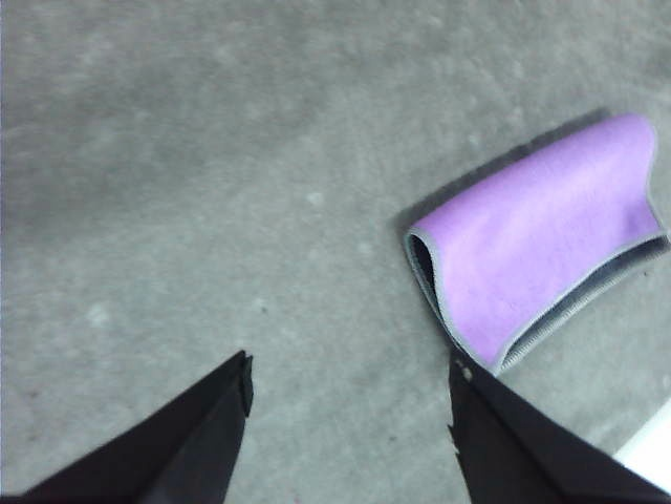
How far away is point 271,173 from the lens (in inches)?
10.51

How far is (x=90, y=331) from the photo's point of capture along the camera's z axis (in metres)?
0.229

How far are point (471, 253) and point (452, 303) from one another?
35mm

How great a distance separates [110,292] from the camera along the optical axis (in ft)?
0.761

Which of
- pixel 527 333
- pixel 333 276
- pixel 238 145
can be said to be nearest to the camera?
pixel 238 145

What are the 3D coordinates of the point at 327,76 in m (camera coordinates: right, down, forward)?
(-0.013, -0.103, 0.281)

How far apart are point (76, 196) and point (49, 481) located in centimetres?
18.4

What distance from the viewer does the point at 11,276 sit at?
21.3cm

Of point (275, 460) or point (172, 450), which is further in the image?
point (275, 460)

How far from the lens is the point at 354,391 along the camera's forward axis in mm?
296

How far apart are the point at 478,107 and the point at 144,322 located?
255 millimetres

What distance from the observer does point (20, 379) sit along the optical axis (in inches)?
8.51

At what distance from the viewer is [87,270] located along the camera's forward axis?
22.7 cm

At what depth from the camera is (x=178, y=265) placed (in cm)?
24.6

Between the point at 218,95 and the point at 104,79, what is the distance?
5.4cm

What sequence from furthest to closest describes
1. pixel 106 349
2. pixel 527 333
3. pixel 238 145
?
pixel 527 333 > pixel 238 145 > pixel 106 349

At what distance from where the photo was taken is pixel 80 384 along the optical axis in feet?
0.746

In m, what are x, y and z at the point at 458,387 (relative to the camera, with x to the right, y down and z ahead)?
(0.026, 0.032, 0.112)

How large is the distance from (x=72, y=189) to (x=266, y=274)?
4.04 inches

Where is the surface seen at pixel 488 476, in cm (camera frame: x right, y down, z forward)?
(2.8, 4.5, 9.6)

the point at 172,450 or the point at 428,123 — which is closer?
the point at 172,450

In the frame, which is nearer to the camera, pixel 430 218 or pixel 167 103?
pixel 167 103
